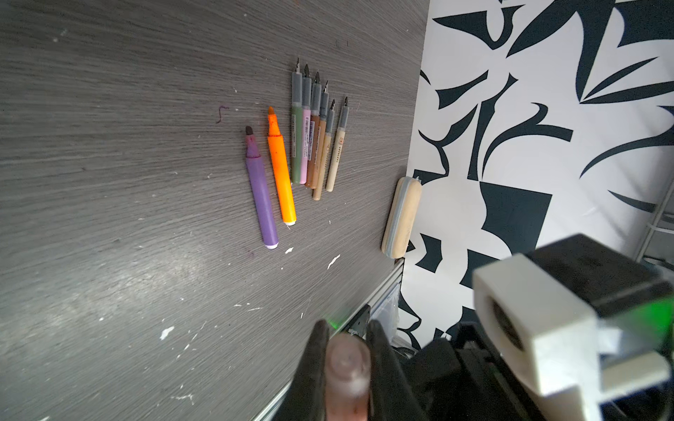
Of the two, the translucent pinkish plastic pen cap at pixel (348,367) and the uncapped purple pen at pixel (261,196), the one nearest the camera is the translucent pinkish plastic pen cap.
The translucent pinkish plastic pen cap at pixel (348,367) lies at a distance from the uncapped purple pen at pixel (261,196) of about 0.195 metres.
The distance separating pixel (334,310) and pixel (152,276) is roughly 0.313 metres.
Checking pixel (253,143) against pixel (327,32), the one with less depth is pixel (253,143).
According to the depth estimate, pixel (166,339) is 0.203 metres from the camera.
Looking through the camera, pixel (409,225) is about 0.543 metres away.
